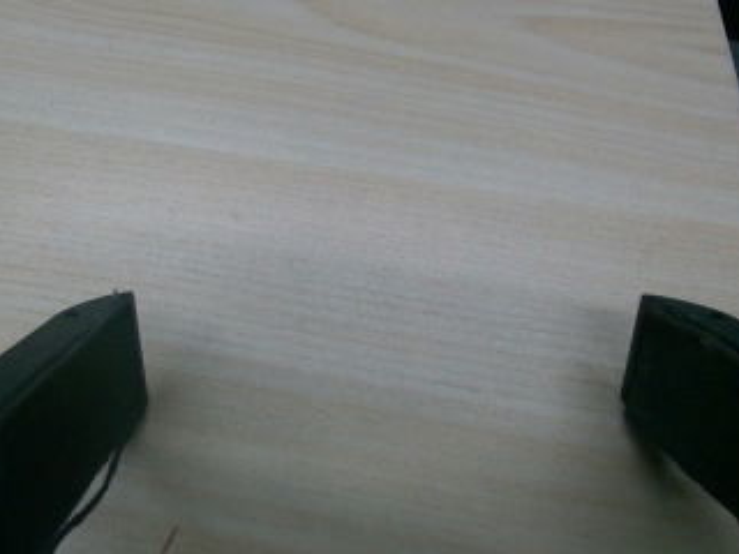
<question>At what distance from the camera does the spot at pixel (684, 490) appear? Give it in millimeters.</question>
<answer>about 96 mm</answer>
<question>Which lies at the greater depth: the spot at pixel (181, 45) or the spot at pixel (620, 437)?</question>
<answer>the spot at pixel (181, 45)</answer>
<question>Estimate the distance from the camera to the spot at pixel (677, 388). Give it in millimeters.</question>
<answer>about 78 mm</answer>
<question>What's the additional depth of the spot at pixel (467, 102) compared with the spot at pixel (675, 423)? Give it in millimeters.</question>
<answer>about 58 mm</answer>
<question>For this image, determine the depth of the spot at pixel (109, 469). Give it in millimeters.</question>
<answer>about 89 mm</answer>
